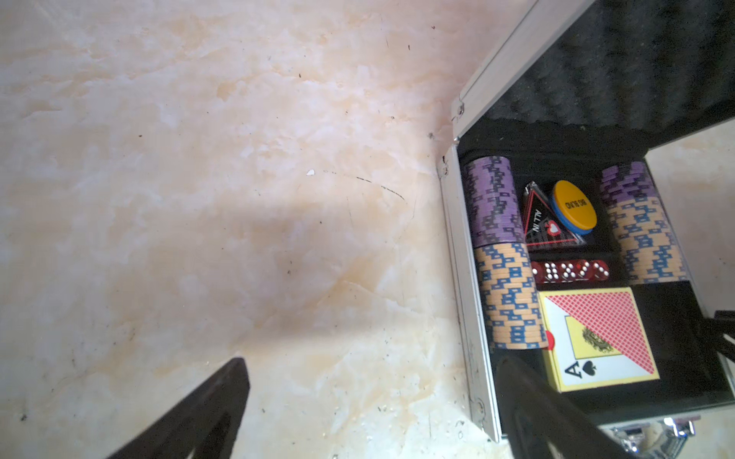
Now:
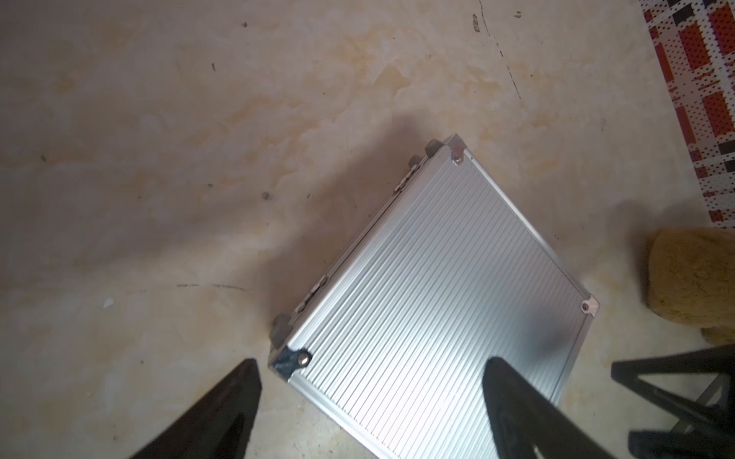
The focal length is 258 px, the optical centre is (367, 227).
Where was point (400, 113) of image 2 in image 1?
hidden
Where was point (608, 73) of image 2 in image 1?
out of view
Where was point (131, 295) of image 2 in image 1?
[326, 172]
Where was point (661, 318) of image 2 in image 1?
out of view
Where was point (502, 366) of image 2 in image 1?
on the gripper
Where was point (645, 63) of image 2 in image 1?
out of view
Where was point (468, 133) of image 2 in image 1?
hidden
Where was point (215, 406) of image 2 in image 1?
on the gripper
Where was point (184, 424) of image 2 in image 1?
on the gripper
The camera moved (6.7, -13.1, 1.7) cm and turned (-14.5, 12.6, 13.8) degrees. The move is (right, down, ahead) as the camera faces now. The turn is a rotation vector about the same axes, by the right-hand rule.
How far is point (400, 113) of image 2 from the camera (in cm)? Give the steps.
In image 1: hidden, so can't triangulate
Depth by eye: about 27.1 cm
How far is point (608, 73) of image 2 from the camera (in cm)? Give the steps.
In image 1: out of view, so can't triangulate
Depth by eye: about 39.1 cm
